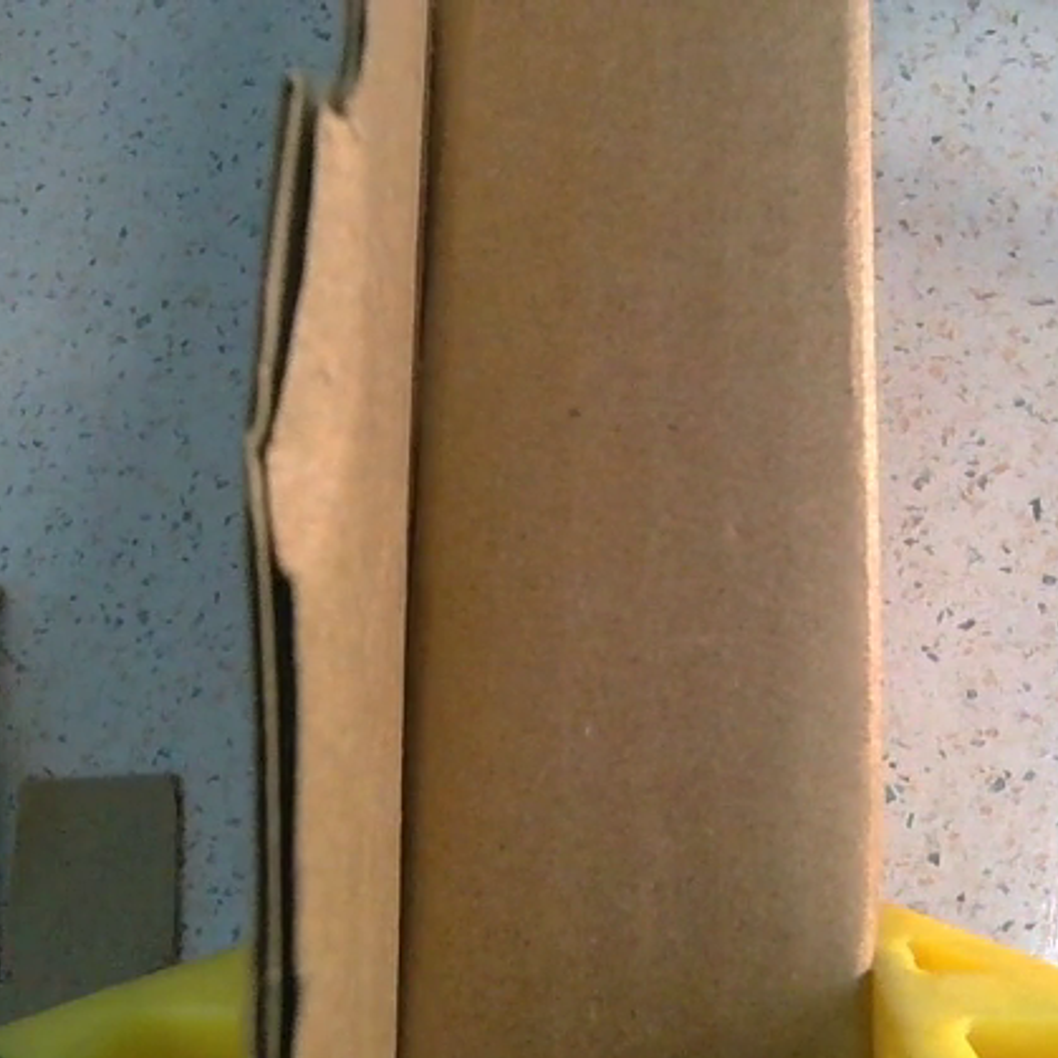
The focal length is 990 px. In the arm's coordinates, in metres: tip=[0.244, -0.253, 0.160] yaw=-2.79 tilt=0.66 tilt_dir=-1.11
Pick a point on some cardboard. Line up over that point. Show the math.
Cardboard: pixel (632, 720)
Where the gripper would land: (614, 965)
Offset right in the picture ≈ 0.003 m
Offset up in the picture ≈ 0.021 m
Picture right, in the arm's axes = (cos(yaw), sin(yaw)) = (cos(-2.79), sin(-2.79)) = (-0.939, -0.344)
Picture up, in the arm's axes = (-sin(yaw), cos(yaw)) = (0.344, -0.939)
Move = offset right * picture right + offset up * picture up = 0.003 * (-0.939, -0.344) + 0.021 * (0.344, -0.939) = (0.004, -0.021) m
Target = tip + move = (0.244, -0.253) + (0.004, -0.021) = (0.248, -0.274) m
Length of the move = sqrt(0.004^2 + (-0.021)^2) = 0.021 m
Lined up to begin with (within 0.02 m)? 0.021 >= 0.02, so no
